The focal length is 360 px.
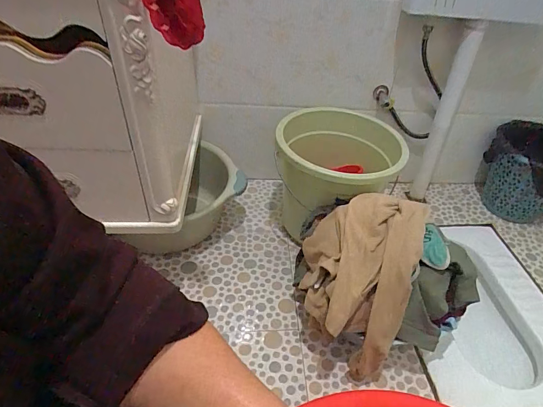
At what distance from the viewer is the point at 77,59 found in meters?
0.521

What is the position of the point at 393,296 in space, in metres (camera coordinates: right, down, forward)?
(0.219, 0.167, 0.632)

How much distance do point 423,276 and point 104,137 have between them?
0.601 metres

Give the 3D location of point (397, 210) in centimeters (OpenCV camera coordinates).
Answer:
(24.1, 1.3, 67.2)

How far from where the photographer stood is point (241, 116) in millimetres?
1075

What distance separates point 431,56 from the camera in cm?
95.9

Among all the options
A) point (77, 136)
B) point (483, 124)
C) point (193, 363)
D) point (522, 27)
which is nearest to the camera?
point (193, 363)

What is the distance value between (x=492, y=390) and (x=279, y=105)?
83.0 centimetres

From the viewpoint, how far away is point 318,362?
0.742 metres

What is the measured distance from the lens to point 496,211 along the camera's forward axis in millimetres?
1095

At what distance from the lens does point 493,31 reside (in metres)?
0.899

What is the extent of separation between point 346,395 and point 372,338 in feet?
0.450

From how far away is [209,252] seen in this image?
3.095 feet

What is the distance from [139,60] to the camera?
0.509 m

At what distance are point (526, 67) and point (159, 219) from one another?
1098 millimetres

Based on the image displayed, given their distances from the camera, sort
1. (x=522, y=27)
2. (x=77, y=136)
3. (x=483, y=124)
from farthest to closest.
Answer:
1. (x=483, y=124)
2. (x=522, y=27)
3. (x=77, y=136)

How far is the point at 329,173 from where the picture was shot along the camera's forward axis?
0.757m

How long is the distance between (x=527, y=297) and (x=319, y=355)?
0.569 m

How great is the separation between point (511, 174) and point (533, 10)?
434mm

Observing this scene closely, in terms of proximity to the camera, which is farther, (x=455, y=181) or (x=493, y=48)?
(x=455, y=181)

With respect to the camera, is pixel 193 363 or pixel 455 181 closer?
pixel 193 363

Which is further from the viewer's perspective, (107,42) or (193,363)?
(107,42)

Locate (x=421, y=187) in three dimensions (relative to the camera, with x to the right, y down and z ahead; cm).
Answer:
(51.4, -5.5, 120.0)
